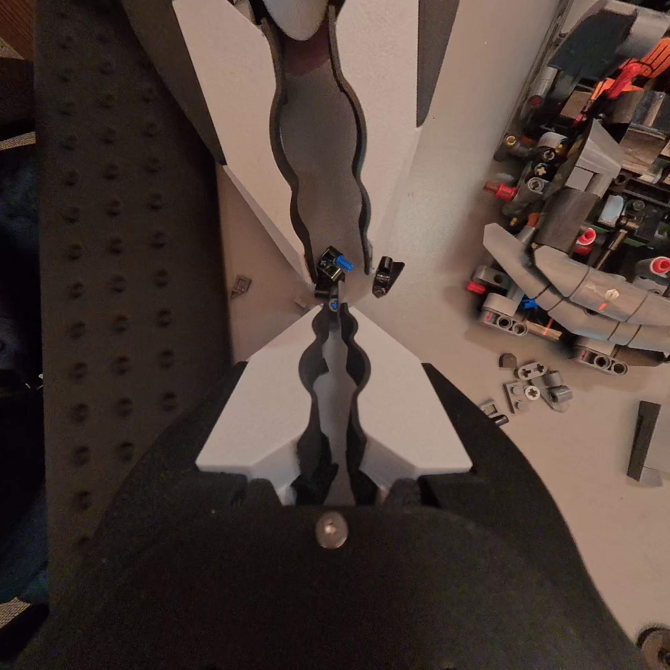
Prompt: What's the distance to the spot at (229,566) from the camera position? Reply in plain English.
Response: 45mm.

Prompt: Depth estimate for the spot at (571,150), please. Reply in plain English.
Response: Looks like 126mm.

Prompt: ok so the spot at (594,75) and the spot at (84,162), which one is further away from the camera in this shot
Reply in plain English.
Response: The spot at (84,162).

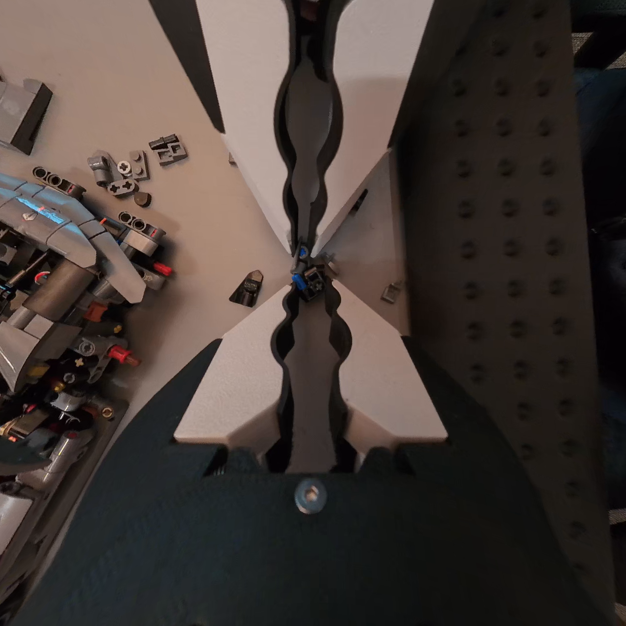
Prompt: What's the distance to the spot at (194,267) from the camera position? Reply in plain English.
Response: 156mm.

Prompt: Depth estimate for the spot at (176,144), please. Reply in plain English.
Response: Looks like 153mm.

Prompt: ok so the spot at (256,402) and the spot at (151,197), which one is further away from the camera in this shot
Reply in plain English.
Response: The spot at (151,197).

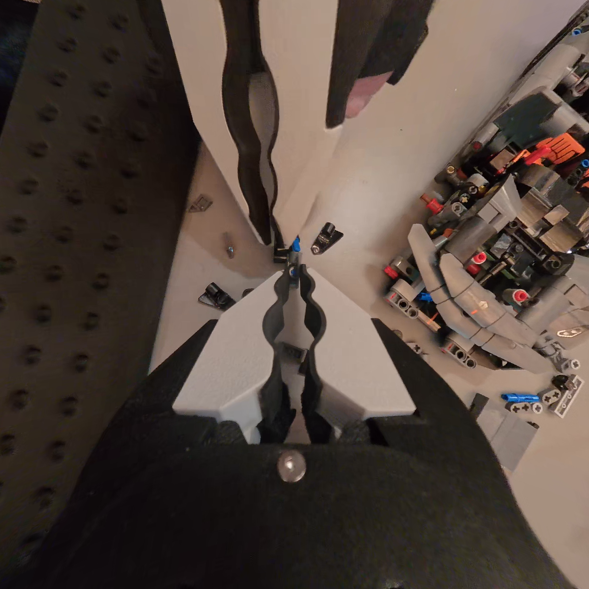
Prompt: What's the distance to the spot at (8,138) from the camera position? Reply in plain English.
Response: 134mm.

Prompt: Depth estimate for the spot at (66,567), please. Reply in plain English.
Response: Looks like 38mm.

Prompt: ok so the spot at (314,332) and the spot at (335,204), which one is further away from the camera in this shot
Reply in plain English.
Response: The spot at (335,204).

